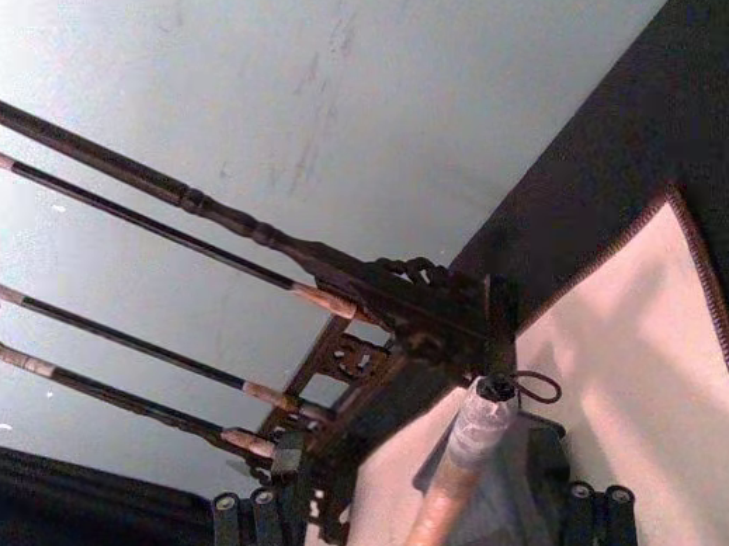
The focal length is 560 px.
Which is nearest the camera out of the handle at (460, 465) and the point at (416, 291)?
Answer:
Going with the handle at (460, 465).
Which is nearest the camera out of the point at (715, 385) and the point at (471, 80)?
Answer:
Going with the point at (715, 385).
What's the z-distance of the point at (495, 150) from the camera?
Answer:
The depth is 42.8 centimeters.
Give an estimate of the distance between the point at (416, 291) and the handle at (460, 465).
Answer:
It comes to 16.5 centimeters.
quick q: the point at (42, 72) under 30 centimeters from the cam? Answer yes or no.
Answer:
no
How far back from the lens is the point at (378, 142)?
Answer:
Approximately 44.3 centimeters.
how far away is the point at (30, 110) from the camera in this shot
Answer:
It's about 47.8 centimeters away.
